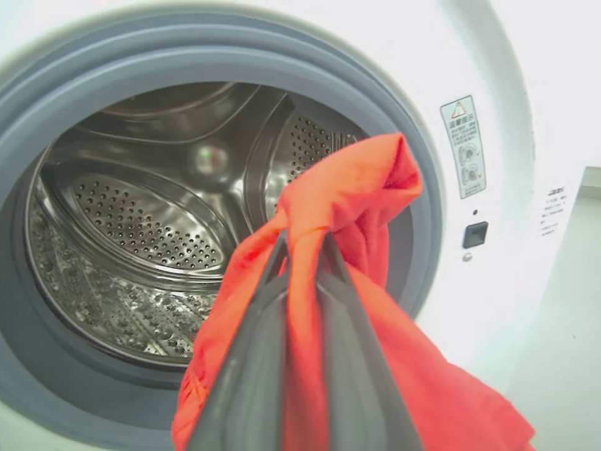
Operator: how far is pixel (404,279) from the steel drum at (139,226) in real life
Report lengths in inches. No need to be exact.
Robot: 19
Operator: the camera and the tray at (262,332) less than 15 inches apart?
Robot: no tray in this image
